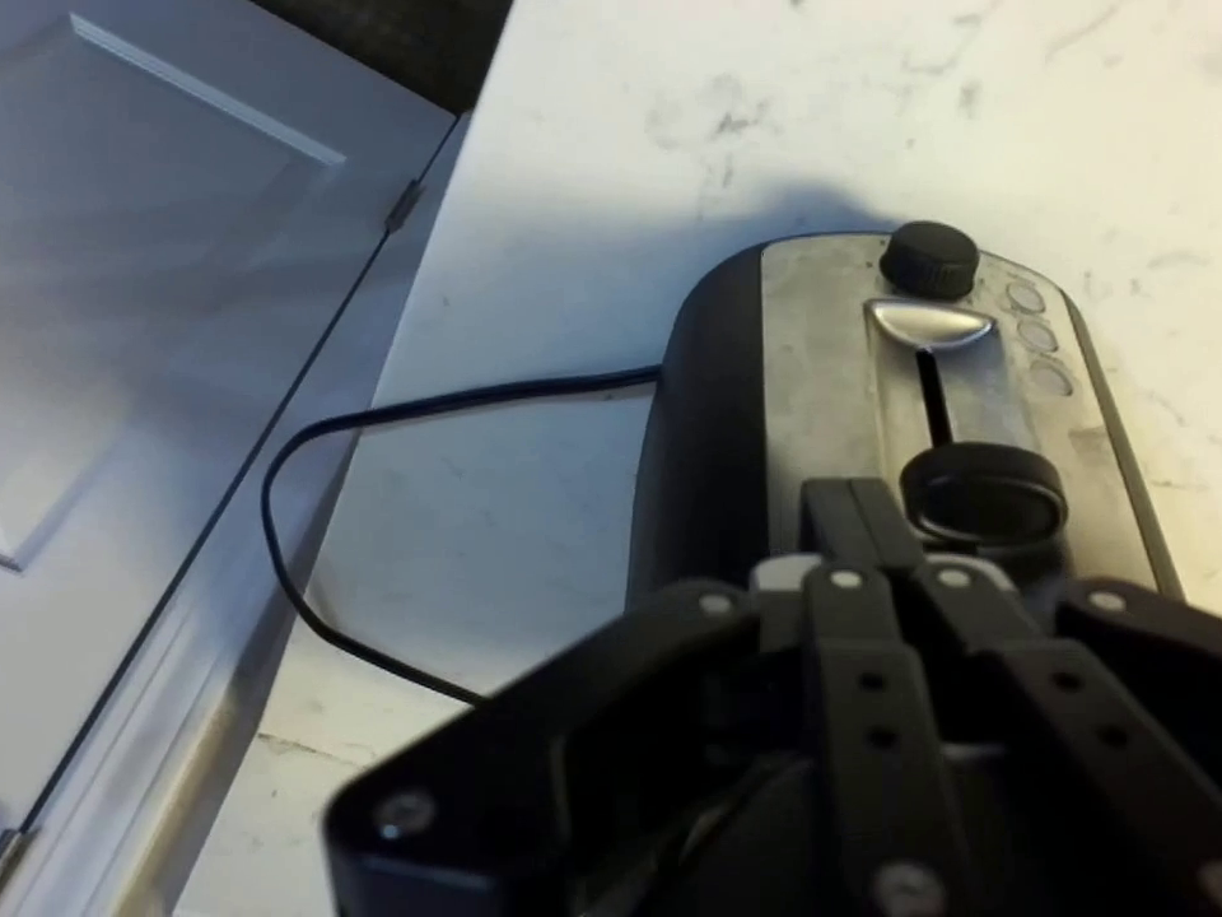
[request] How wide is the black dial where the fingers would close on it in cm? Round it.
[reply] 3 centimetres.
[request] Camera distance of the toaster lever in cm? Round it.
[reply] 22 centimetres.
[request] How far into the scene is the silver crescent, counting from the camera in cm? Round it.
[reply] 28 centimetres.
